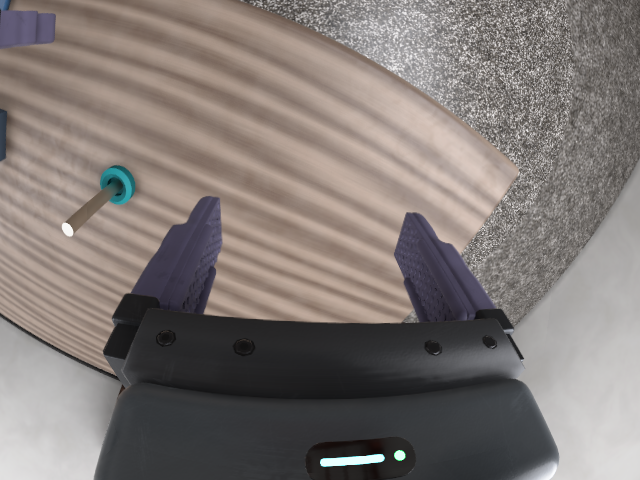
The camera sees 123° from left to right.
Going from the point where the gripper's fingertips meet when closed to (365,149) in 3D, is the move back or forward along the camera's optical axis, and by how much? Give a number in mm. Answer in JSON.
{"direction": "forward", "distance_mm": 292}

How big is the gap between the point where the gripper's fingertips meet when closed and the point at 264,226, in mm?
367

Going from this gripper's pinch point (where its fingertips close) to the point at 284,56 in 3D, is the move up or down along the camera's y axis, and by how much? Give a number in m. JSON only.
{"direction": "up", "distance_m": 0.251}

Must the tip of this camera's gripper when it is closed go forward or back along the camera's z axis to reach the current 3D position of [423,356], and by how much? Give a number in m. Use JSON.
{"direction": "back", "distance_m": 0.092}

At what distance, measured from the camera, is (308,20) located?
2.940 feet

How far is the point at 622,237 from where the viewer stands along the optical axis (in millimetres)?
1300

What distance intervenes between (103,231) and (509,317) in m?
2.450

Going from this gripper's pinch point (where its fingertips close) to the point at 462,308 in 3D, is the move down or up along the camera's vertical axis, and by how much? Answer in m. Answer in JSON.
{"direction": "down", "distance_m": 0.030}

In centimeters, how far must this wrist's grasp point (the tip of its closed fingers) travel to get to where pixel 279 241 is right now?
37.9

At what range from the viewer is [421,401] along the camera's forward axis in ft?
0.168

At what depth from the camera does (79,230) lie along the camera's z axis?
47.9 centimetres

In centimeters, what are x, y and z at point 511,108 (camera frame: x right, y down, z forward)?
(89.6, -61.5, 109.6)

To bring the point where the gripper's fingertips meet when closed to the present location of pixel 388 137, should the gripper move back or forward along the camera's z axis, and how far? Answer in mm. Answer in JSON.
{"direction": "forward", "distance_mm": 282}

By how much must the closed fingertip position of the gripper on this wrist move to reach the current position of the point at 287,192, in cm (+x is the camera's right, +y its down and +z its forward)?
(-4.9, -7.1, 32.3)

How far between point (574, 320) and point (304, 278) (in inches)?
83.33

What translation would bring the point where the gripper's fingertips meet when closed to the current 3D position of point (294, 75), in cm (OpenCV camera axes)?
(-3.3, -22.7, 22.4)

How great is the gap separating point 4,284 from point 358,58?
1133 mm

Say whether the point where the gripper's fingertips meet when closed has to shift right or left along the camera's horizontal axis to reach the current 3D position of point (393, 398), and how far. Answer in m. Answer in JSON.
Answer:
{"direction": "right", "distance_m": 0.018}

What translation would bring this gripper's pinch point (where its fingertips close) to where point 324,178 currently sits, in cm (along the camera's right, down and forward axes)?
(1.1, -9.2, 31.4)

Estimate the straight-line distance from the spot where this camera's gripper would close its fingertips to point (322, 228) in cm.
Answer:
36.4
